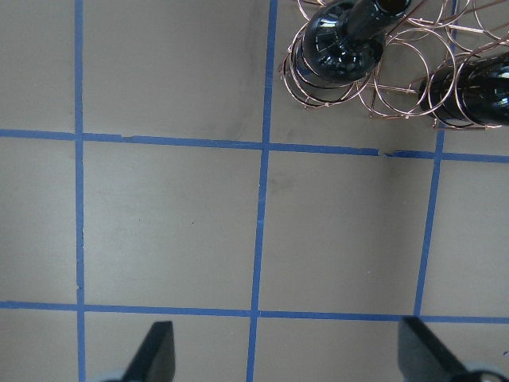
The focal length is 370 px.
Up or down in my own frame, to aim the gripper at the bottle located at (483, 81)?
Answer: up
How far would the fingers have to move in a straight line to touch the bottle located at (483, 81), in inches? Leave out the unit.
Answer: 12.7
